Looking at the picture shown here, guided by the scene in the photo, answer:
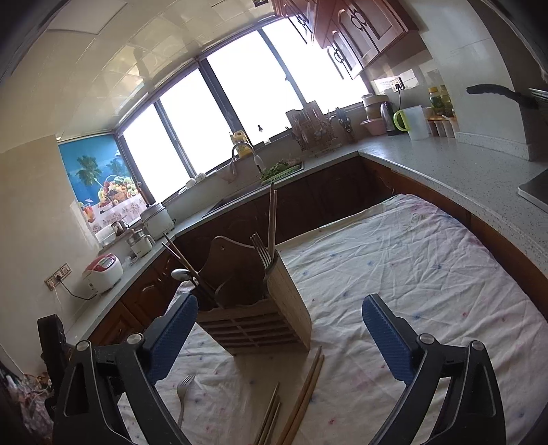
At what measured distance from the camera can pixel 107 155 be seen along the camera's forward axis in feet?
5.37

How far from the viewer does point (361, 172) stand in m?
1.15

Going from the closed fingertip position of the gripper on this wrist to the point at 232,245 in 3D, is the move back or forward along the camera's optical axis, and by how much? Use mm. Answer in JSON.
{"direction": "forward", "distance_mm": 153}

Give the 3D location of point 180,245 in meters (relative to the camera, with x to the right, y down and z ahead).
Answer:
(-0.767, 0.081, 1.529)

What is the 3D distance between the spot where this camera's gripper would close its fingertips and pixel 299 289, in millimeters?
284

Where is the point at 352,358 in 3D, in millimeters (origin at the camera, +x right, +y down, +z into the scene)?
(95, 158, 225)

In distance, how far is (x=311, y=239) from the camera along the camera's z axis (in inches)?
21.34

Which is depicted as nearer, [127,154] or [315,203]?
[315,203]

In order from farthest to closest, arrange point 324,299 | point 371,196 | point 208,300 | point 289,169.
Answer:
point 289,169
point 371,196
point 324,299
point 208,300

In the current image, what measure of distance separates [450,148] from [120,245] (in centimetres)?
225.0

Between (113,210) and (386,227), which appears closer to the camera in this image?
(386,227)

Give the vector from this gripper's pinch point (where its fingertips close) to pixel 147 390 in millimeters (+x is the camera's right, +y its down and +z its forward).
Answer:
(-39, 9, -90)

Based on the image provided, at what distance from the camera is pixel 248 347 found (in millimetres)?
290

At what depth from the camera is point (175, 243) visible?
152.6 cm

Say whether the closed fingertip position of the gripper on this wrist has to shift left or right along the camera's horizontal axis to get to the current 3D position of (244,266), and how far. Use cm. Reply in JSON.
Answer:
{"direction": "left", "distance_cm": 4.9}

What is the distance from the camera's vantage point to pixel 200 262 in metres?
1.58

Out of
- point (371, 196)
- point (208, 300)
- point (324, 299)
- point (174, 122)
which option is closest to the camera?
point (208, 300)

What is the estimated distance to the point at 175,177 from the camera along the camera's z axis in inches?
81.37

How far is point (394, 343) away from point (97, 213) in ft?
7.27

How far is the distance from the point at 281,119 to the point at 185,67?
1190mm

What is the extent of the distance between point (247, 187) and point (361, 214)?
1364 millimetres

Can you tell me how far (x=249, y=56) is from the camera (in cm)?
145.8

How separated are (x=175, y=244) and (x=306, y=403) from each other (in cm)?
158.9

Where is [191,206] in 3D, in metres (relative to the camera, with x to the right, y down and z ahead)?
(-0.882, -0.286, 1.995)

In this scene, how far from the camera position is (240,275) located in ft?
0.96

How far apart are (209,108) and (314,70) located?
1.07 m

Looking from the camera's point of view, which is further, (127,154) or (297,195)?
(127,154)
